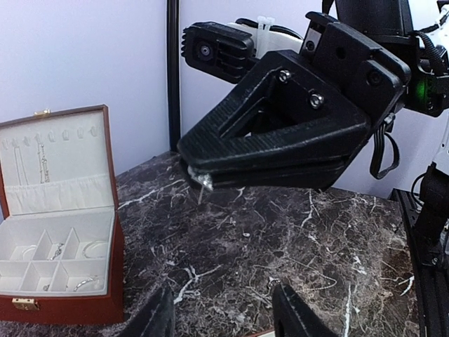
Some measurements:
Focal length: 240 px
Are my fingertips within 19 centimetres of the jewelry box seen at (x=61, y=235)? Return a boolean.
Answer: False
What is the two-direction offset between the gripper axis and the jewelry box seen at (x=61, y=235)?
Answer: Left 27.4 centimetres and down 15.5 centimetres
